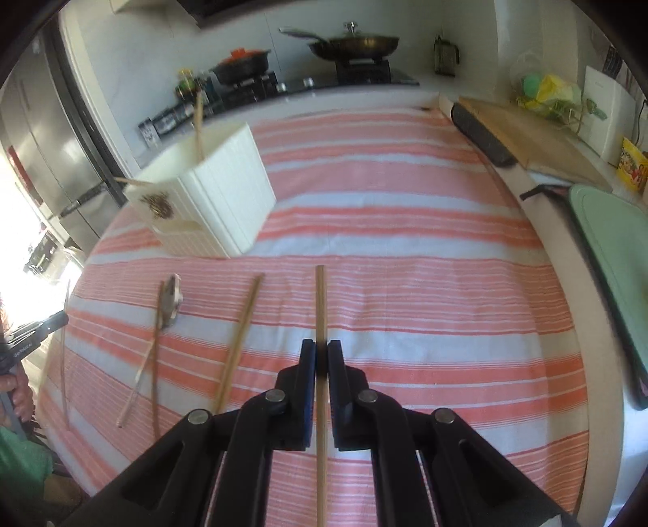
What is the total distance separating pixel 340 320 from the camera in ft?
0.71

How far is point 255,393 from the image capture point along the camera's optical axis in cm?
19.1

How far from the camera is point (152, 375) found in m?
0.21

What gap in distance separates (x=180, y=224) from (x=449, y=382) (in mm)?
315

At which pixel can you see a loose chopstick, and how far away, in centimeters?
(240, 337), 22.5 centimeters

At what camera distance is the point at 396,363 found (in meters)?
0.18

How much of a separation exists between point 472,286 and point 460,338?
56 millimetres

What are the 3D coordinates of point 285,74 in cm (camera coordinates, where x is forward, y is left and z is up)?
(86.3, 16.0, 96.3)

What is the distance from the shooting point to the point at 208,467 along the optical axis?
0.168ft

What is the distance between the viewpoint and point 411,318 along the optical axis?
0.20m

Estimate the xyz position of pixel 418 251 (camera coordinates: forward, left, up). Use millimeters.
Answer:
(242, -102, 30)

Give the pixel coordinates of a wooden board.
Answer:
[527, 134]

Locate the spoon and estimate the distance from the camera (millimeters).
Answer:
(170, 301), 248 millimeters

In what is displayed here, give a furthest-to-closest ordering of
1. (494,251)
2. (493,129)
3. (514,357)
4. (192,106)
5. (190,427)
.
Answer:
(192,106), (493,129), (494,251), (514,357), (190,427)

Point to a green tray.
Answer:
(612, 243)

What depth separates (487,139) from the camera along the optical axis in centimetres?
28.7

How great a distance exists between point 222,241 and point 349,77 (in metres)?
0.75

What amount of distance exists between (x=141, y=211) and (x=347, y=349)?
293 millimetres

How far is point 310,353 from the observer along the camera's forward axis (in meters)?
0.10

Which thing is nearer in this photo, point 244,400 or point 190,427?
point 190,427
